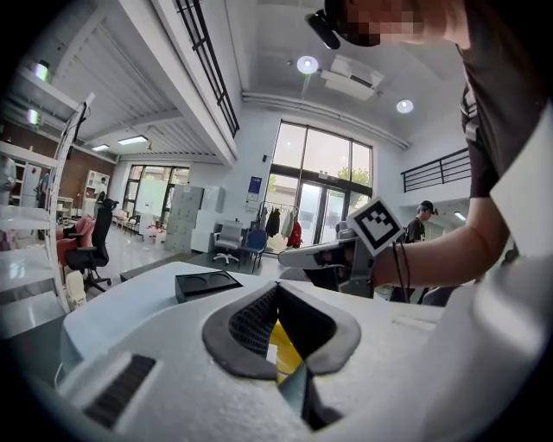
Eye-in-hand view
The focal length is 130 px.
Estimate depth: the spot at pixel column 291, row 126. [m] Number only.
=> 3.905
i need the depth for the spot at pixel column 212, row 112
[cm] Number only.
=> 173.0
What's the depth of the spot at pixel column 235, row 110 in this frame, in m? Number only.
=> 3.188
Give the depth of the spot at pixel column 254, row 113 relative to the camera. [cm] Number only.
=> 358.0
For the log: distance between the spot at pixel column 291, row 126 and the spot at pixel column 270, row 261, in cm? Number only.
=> 438.5
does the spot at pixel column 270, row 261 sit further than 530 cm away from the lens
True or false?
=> False
